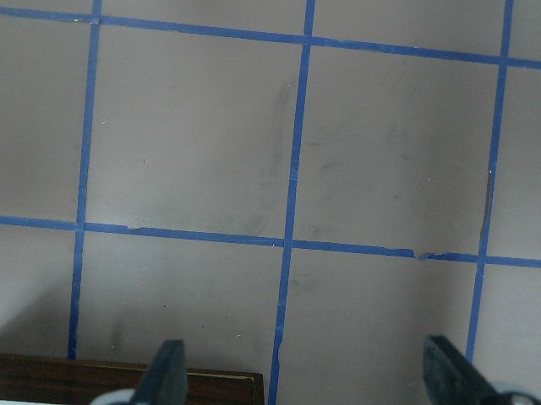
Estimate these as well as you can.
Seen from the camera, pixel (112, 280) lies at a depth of 45.8 cm.
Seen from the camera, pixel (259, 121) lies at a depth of 45.7 cm.
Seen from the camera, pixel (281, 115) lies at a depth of 45.8 cm.
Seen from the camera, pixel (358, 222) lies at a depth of 46.8 cm.
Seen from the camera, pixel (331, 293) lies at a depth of 47.0 cm.
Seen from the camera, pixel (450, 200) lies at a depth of 47.1 cm.
